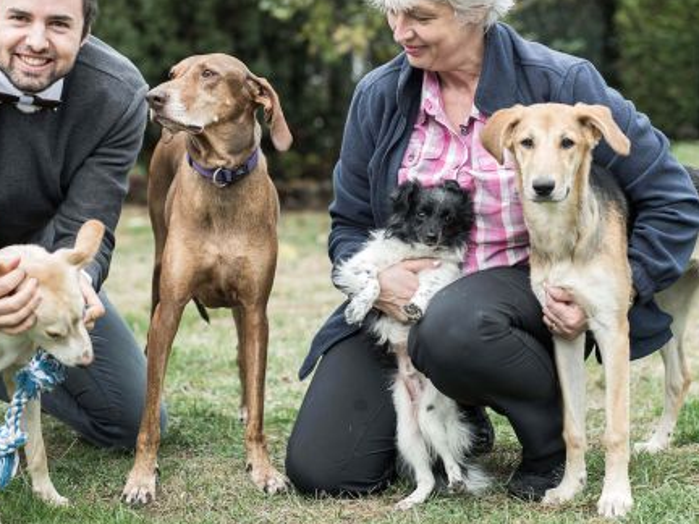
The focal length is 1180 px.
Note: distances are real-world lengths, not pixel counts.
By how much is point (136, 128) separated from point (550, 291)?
160cm

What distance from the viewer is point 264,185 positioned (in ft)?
13.8

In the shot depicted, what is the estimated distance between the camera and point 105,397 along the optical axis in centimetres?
441

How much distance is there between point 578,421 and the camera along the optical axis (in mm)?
3852

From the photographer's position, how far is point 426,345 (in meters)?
3.84

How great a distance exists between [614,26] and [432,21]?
789 cm

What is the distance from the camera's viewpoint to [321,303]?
715 centimetres

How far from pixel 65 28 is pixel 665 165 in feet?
6.62

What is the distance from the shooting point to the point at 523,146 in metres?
3.57

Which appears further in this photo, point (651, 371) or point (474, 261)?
point (651, 371)

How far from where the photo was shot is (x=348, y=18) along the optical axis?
10.1 meters

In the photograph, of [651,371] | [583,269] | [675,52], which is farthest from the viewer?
[675,52]

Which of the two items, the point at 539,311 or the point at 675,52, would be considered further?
the point at 675,52

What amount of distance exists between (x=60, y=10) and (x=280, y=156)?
7134mm

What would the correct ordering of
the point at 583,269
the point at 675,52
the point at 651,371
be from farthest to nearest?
1. the point at 675,52
2. the point at 651,371
3. the point at 583,269

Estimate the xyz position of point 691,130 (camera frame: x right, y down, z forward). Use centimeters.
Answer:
(343, -133, 1194)

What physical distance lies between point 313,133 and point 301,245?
2114 mm

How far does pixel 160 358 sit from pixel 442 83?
137 cm

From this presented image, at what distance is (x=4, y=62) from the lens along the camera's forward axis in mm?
3784

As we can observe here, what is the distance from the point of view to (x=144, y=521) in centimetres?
364

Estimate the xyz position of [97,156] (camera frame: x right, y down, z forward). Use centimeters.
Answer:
(-89, -38, 413)

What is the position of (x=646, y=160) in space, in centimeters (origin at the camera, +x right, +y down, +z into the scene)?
(98, -33, 391)

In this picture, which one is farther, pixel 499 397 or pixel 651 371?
pixel 651 371
